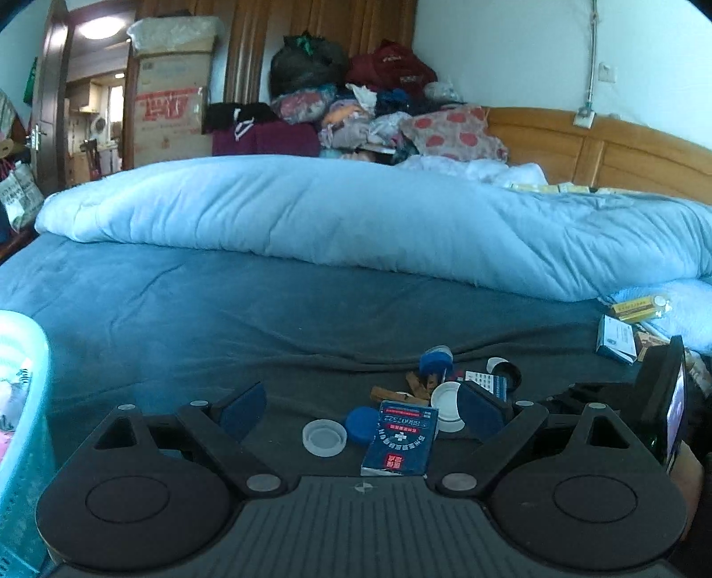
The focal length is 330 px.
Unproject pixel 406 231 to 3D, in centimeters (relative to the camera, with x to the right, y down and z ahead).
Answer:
(8.4, -14.6, 64.8)

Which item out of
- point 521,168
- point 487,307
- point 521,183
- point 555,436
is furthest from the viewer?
point 521,168

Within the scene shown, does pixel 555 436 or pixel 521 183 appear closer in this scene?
pixel 555 436

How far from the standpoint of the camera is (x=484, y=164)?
1.165 meters

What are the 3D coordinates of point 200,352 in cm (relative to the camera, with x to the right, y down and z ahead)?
(-20.3, 5.8, 37.6)

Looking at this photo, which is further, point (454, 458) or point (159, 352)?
point (159, 352)

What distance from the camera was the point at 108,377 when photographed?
30.3 centimetres

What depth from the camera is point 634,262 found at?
21.80 inches

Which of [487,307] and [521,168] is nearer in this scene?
[487,307]

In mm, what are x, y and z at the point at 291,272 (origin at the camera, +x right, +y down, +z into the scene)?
(-139, -63, 628)

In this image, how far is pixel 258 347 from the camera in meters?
0.399

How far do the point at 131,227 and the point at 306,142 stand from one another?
1201 millimetres

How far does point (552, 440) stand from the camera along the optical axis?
0.245 ft

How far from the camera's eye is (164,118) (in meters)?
1.280

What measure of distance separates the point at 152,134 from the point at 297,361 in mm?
1636

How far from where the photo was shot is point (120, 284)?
1.644 feet

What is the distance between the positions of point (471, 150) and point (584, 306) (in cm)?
95.7

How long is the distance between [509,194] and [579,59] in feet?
3.082

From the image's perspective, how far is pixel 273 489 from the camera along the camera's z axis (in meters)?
0.057

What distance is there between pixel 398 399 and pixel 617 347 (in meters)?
0.410

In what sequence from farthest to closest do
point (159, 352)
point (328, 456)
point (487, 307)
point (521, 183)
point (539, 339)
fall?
point (521, 183) → point (487, 307) → point (539, 339) → point (159, 352) → point (328, 456)

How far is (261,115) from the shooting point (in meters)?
1.492

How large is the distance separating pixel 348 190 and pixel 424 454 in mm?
555
